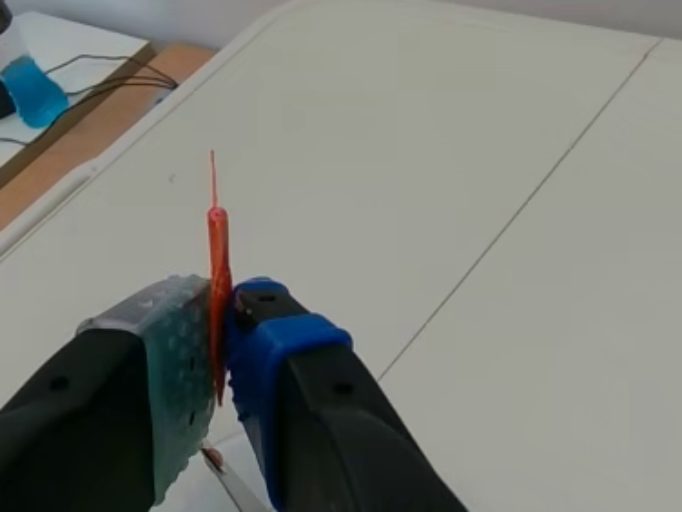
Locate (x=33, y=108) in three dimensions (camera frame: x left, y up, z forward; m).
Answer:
(0.412, 0.199, 0.933)

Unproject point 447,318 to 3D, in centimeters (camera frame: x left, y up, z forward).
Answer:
(-4.5, -2.7, 30.8)

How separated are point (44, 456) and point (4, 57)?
0.95m

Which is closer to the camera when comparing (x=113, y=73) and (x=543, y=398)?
(x=543, y=398)

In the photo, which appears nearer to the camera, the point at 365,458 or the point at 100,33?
the point at 365,458

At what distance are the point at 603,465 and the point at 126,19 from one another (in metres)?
1.00

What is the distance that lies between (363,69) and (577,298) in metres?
0.21

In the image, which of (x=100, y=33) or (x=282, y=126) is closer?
(x=282, y=126)

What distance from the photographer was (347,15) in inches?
19.21

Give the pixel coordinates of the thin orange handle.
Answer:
(216, 262)

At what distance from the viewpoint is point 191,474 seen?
291mm

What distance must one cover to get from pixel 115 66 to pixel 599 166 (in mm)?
813

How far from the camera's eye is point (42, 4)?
1214 millimetres

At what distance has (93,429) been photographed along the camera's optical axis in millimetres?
85

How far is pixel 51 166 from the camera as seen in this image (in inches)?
34.96

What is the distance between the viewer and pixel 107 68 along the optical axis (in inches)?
39.04

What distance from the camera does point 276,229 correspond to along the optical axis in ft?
1.23

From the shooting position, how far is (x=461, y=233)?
0.34m
